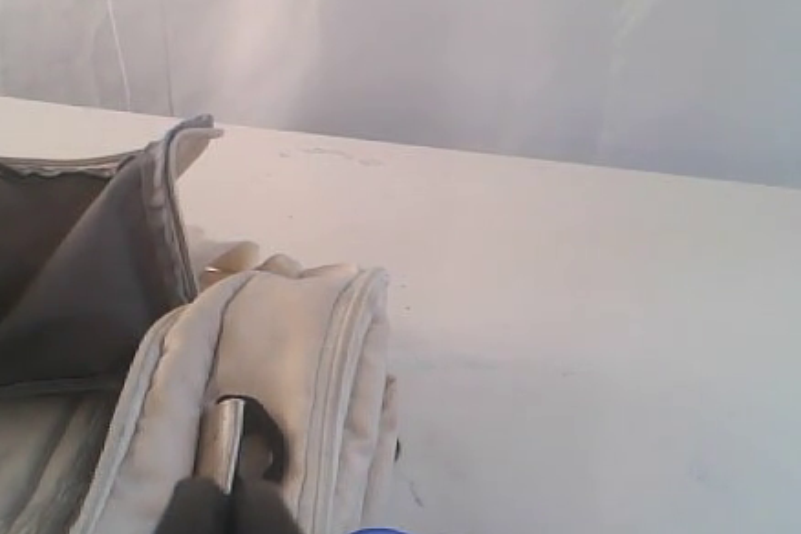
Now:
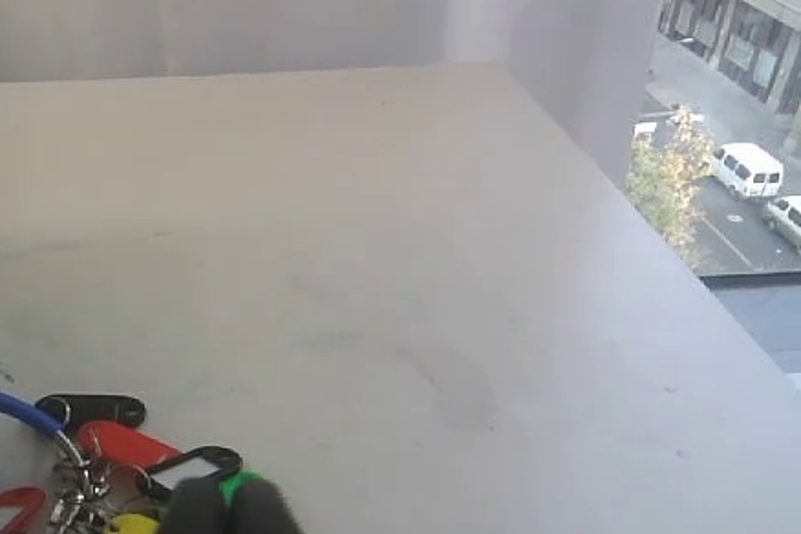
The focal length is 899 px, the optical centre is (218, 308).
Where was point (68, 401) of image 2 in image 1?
out of view
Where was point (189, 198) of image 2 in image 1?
[603, 334]
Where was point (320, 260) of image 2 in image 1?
[731, 448]
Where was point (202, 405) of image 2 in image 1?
out of view
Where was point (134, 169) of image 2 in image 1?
[552, 285]
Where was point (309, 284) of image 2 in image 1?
[715, 475]
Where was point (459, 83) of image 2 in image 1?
out of view
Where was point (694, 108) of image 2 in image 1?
out of view
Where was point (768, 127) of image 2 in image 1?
out of view
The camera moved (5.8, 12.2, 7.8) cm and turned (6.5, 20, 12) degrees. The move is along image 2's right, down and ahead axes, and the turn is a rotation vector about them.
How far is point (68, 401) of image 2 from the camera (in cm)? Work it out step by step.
In image 1: out of view, so can't triangulate
Depth ≈ 38.6 cm
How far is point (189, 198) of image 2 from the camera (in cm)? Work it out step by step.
In image 1: (603, 334)
Lens distortion: small
Without the rotation = (603, 334) rotated by (-6.5, -20, -12) degrees = (278, 387)
Shift in y = 387 − 198 = 189 px
Pixels from centre = 387 − 308 = 79 px
Depth = (focal length × move down − pixels from centre × move ahead) / shift = (899 × 12.2 − 79 × 7.8) / 189 = (10967.8 − 616.2) / 189 = 10351.6 / 189 = 54.8 cm
